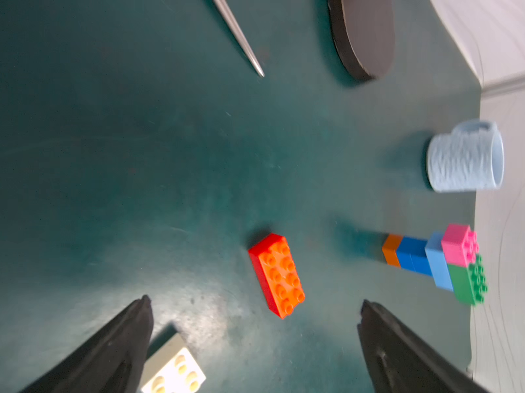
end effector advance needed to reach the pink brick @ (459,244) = 129mm
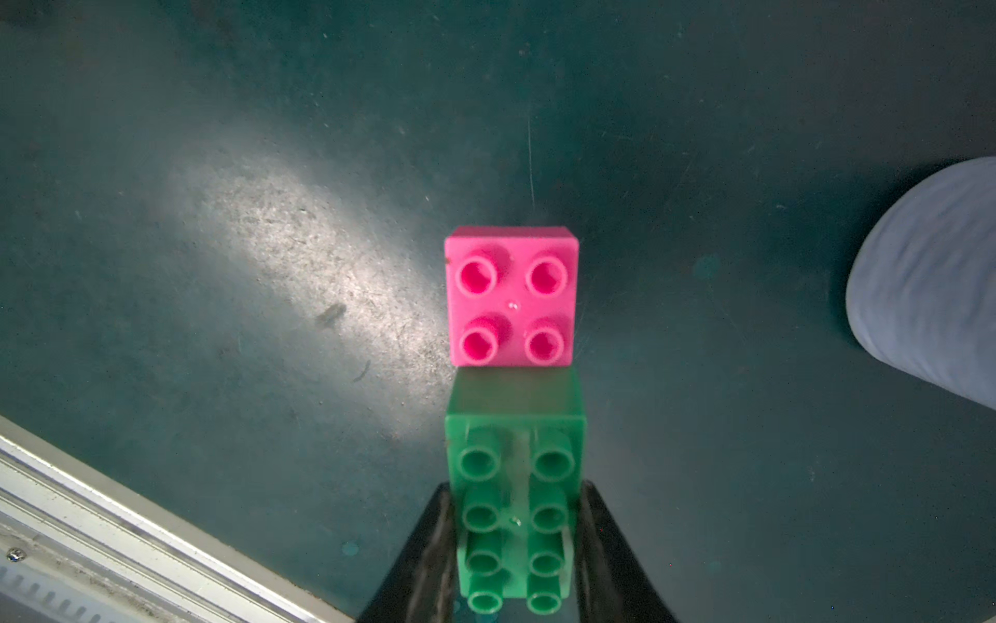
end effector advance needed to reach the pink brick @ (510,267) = 17mm
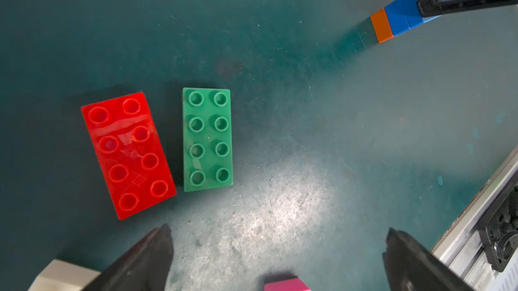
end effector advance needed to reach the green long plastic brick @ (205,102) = 77mm
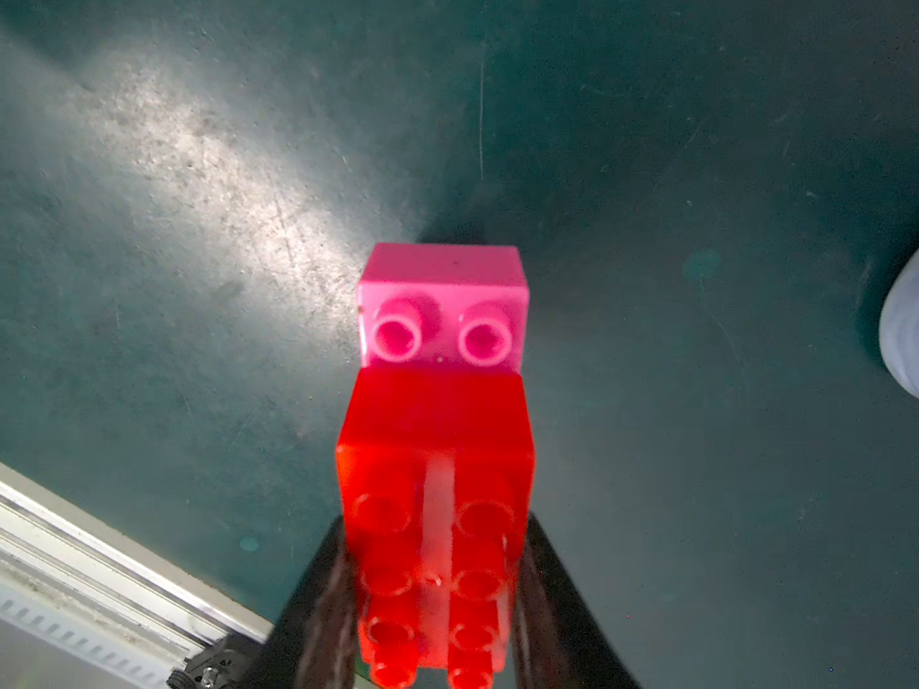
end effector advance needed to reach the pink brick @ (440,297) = 13mm
